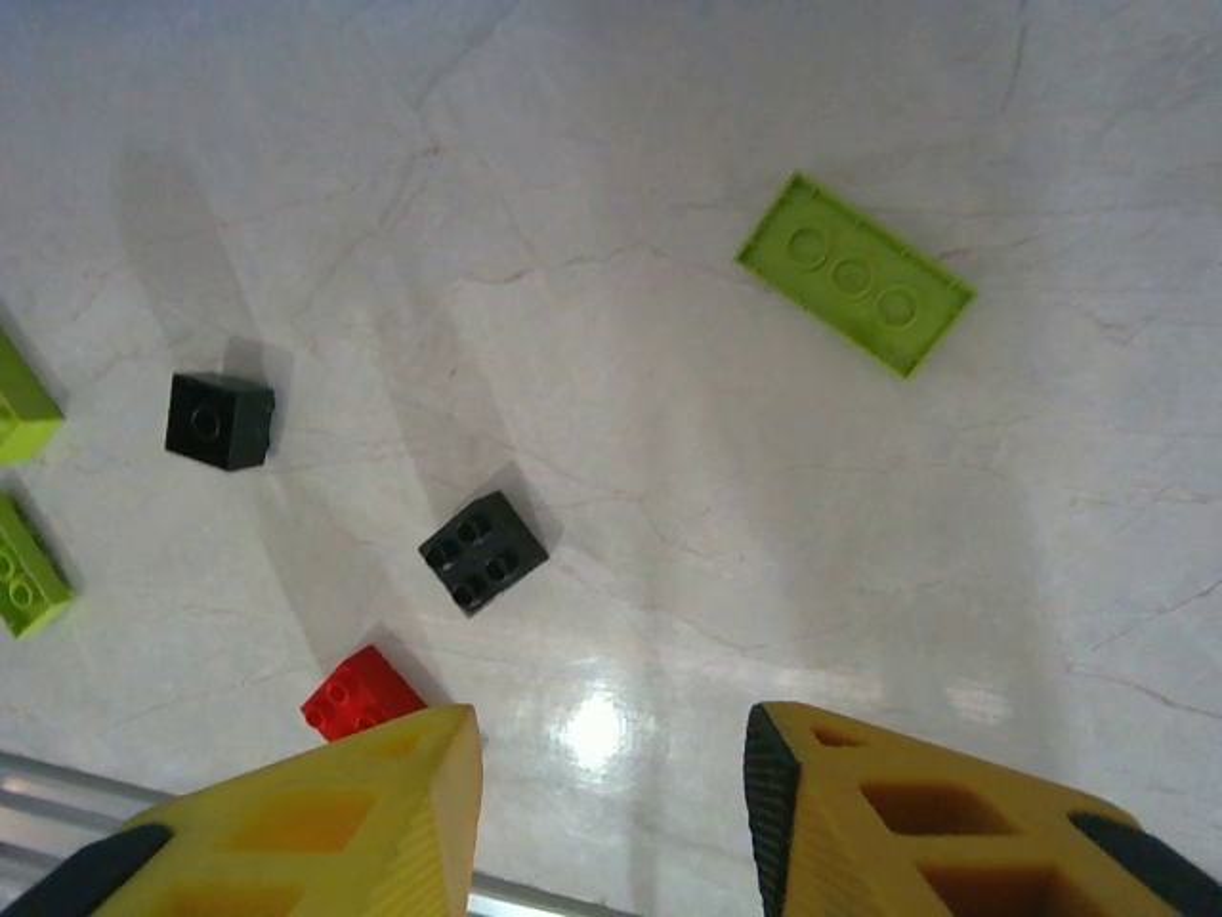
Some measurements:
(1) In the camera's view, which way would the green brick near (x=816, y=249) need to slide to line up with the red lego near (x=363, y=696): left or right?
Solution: left
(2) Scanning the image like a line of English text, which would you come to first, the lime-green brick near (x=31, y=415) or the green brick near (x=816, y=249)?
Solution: the lime-green brick
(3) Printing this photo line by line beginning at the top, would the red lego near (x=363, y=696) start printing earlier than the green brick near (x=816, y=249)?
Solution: no
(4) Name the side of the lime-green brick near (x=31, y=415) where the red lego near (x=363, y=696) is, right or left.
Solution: right
